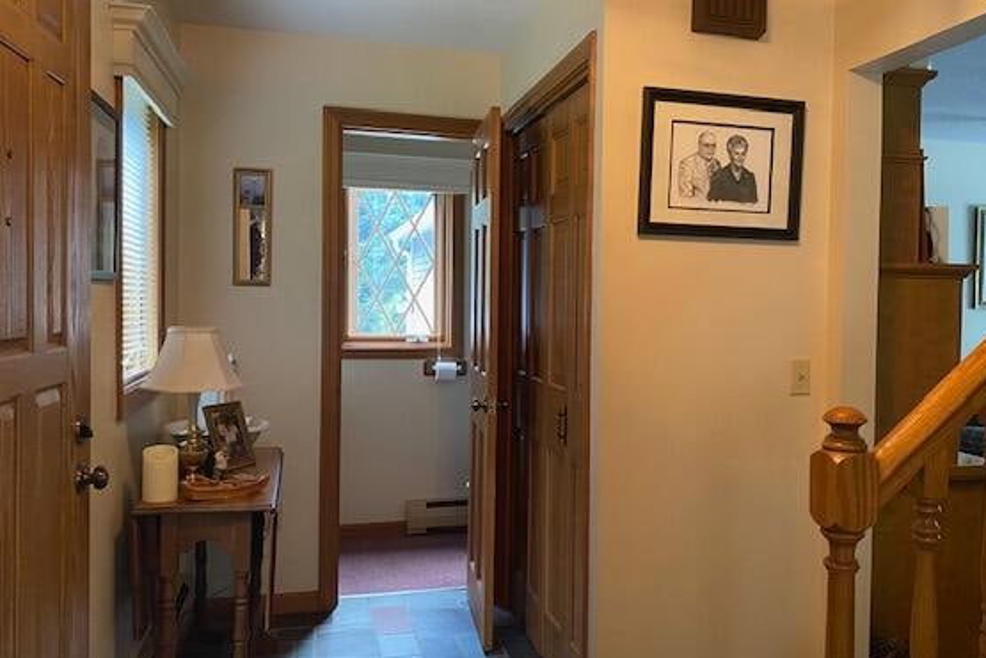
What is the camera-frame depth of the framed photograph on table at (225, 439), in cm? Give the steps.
Opposite edges: (220, 402), (237, 469)
Real size across the view: about 22.2 cm
Apparent size = sqrt((237 - 220)^2 + (469 - 402)^2) = 69 px
Focal length: about 860 px
Depth = focal length * real size / apparent size = 860 * 22.2 / 69 = 276.7 cm
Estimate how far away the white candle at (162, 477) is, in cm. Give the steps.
Opposite edges: (161, 444), (159, 504)
Real size across the view: about 17.0 cm
Apparent size = sqrt((161 - 159)^2 + (504 - 444)^2) = 60 px
Depth = focal length * real size / apparent size = 860 * 17.0 / 60 = 243.7 cm
